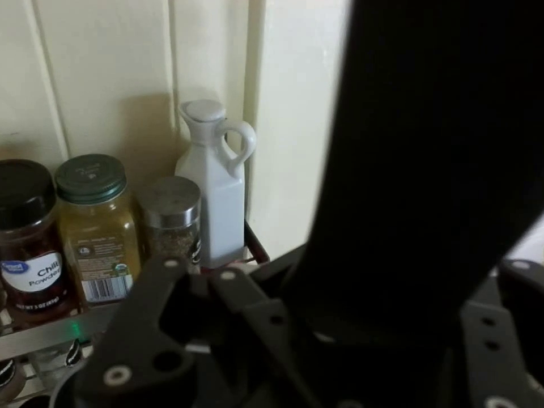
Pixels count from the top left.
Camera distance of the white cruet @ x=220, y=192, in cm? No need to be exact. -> around 31cm
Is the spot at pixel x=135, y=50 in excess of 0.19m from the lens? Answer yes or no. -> yes
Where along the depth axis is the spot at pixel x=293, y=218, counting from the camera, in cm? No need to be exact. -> around 43cm
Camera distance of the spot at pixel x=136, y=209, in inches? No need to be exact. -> around 11in
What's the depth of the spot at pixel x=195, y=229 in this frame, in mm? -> around 291mm
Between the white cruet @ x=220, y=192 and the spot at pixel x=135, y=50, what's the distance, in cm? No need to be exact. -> around 11cm
